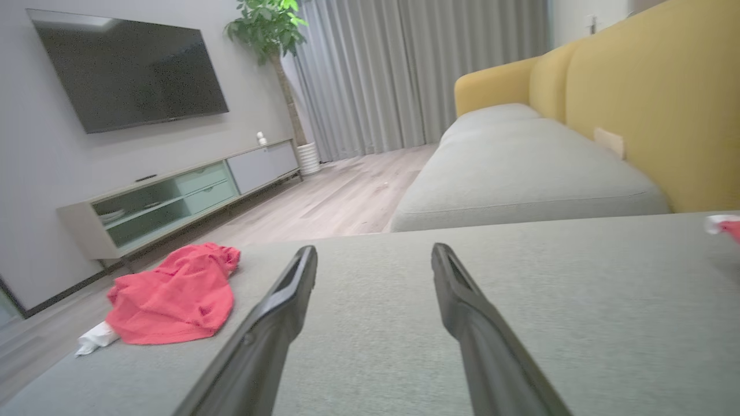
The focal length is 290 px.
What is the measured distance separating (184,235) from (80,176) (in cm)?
76.0

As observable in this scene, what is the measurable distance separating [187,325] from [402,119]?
12.405 feet

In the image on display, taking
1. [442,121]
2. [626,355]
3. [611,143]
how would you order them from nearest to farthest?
[626,355]
[611,143]
[442,121]

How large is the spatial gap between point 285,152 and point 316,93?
1.431 meters

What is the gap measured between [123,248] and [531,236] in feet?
7.096

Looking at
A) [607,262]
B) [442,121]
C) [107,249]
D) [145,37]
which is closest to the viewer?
[607,262]

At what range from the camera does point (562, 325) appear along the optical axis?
22.8cm

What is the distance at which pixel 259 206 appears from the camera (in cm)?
263.8

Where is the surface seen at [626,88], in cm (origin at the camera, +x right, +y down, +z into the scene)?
(65.9, -36.7, 70.0)

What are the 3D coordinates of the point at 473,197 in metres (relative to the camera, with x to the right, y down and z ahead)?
(0.233, -0.075, 0.639)

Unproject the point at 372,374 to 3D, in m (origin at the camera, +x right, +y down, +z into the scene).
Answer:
(0.002, 0.118, 0.233)

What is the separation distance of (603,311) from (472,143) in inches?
38.82

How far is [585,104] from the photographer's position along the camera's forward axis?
1.033m

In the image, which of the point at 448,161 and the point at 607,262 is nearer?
the point at 607,262

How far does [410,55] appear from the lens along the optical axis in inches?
133.29

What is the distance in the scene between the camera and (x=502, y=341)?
0.065 m

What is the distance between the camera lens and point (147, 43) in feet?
6.797

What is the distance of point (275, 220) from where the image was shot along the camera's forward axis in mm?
2094

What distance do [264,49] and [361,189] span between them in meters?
2.133

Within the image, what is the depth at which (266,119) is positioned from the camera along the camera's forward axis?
3361mm

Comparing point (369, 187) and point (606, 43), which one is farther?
point (369, 187)

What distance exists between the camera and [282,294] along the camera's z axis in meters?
0.084
